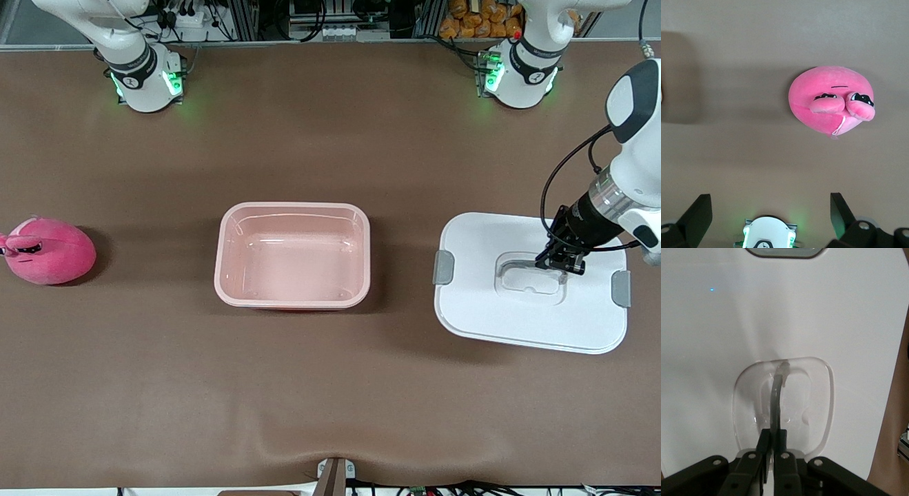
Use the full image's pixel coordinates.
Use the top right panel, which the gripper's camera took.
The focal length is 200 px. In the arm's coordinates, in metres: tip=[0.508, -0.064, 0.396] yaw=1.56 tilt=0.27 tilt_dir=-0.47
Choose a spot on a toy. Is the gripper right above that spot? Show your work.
Toy: pixel (827, 102)
Going straight down, the gripper lands at: (795, 101)
Offset right in the image ≈ 0.062 m
Offset up in the image ≈ 0.026 m
Image right, in the arm's axes = (cos(yaw), sin(yaw)) = (cos(1.56), sin(1.56)) = (0.011, 1.000)
Image up, in the arm's axes = (-sin(yaw), cos(yaw)) = (-1.000, 0.011)
Move = offset right × image right + offset up × image up = 0.062 × (0.011, 1.000) + 0.026 × (-1.000, 0.011) = (-0.025, 0.062) m
Goal = tip + move = (0.508, -0.064) + (-0.025, 0.062) = (0.483, -0.002) m
Distance to move = √((-0.025)² + 0.062²) = 0.067 m
Lined up (within 0.02 m)? 0.067 ≥ 0.02, so no
